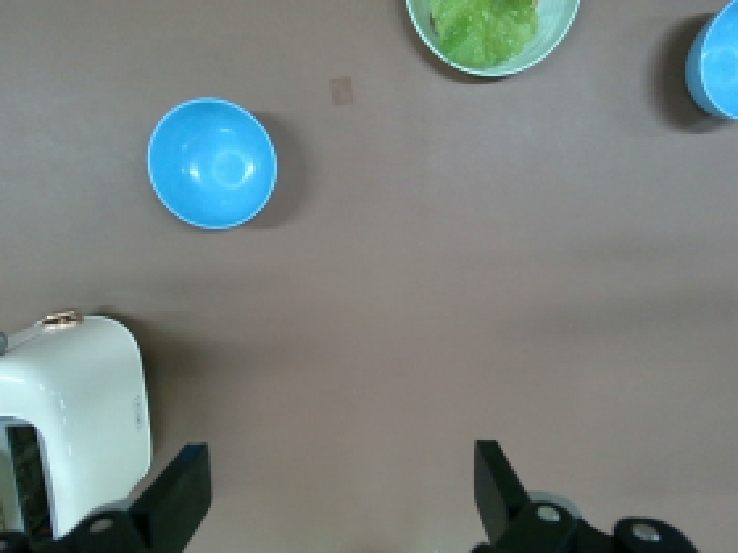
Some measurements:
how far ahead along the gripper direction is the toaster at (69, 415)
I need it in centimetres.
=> about 24.7 cm
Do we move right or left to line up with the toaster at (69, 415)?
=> left
